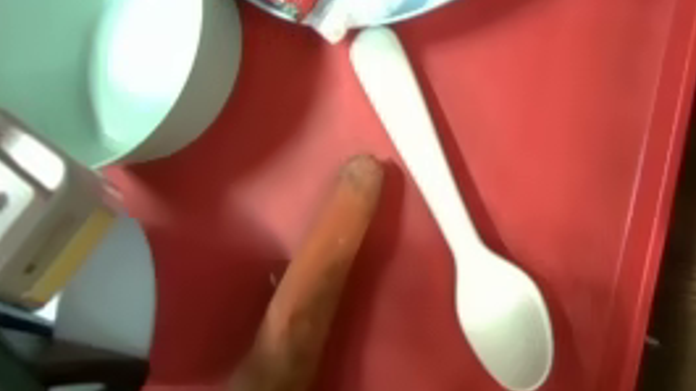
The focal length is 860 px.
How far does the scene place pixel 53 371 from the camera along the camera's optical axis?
28.1cm

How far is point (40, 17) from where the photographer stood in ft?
1.331

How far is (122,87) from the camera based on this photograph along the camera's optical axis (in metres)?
0.417

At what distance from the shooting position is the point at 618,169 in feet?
1.009

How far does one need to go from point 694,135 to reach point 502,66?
0.261 ft

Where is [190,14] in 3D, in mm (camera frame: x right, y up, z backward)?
(-69, 82, -400)

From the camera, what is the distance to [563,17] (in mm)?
323

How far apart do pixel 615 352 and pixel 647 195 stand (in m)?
0.058

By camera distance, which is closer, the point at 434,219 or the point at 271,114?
the point at 434,219

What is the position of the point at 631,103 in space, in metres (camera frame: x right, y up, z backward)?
(0.107, 0.035, -0.308)

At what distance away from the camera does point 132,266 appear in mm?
357

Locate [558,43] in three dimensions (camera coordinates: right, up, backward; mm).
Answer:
(82, 59, -323)

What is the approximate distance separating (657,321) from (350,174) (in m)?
0.130

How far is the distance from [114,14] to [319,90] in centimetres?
11.5

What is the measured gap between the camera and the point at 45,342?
301 mm

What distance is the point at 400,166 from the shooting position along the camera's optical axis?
348 millimetres

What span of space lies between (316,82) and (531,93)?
0.095 m

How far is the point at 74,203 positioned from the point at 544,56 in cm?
17.7

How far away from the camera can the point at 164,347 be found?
1.286ft

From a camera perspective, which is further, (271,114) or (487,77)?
(271,114)
